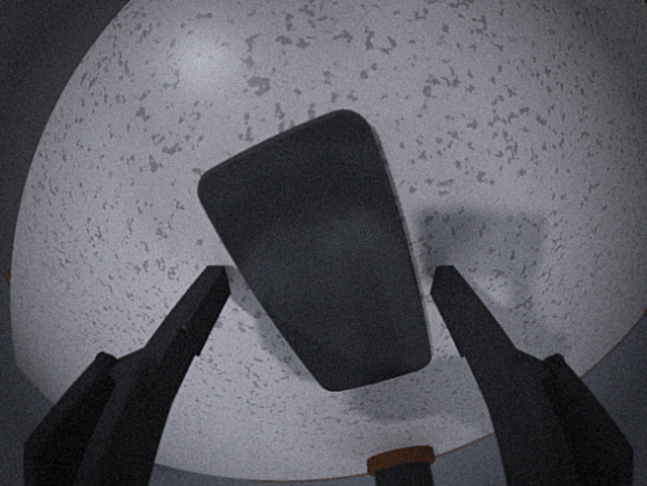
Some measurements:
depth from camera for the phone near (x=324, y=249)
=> approx. 0.098 m
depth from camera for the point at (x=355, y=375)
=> approx. 0.134 m
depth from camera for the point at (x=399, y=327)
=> approx. 0.116 m
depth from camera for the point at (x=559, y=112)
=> approx. 0.074 m
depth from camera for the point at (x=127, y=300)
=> approx. 0.126 m
